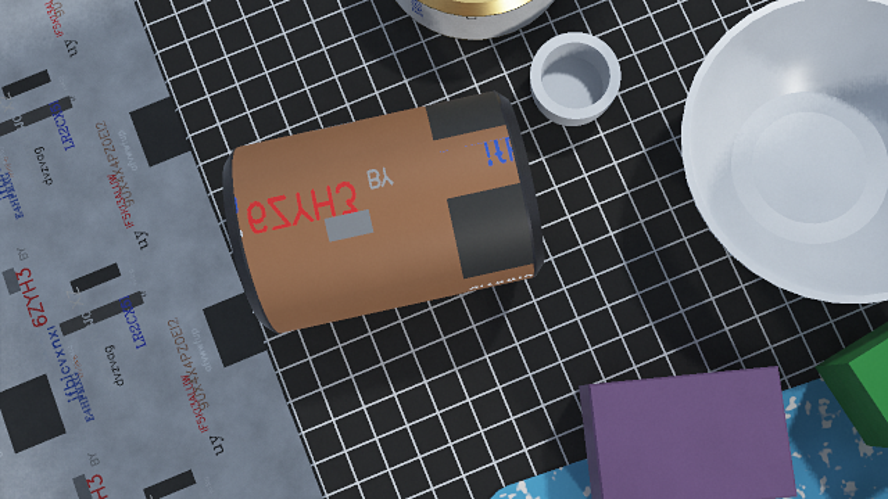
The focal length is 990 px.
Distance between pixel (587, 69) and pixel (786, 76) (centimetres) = 8.3
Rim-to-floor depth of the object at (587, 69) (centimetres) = 1.4
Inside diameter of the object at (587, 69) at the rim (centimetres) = 2.9
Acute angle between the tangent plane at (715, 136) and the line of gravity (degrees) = 45
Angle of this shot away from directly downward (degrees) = 9
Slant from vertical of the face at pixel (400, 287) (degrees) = 28
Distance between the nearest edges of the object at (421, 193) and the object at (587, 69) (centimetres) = 1.7
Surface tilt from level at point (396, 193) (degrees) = 2
